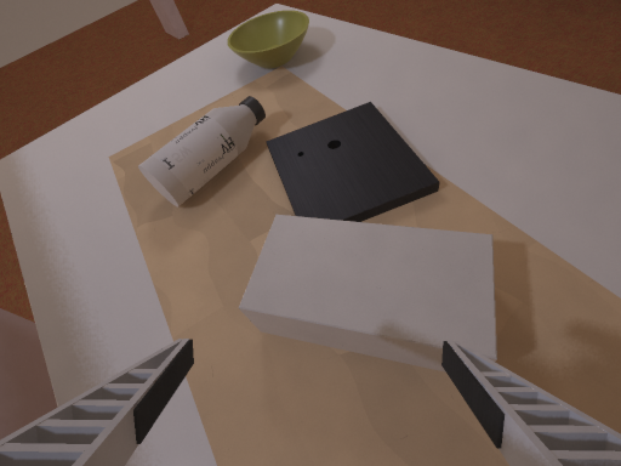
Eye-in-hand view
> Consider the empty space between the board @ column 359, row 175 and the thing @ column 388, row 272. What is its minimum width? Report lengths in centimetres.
0.5
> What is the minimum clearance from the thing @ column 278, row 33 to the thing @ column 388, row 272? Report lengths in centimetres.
28.9
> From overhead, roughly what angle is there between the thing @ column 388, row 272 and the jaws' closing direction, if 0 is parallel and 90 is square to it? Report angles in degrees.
15
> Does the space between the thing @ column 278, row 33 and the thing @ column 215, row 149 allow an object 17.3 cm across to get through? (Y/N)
N
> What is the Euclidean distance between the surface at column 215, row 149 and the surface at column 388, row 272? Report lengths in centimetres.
22.4
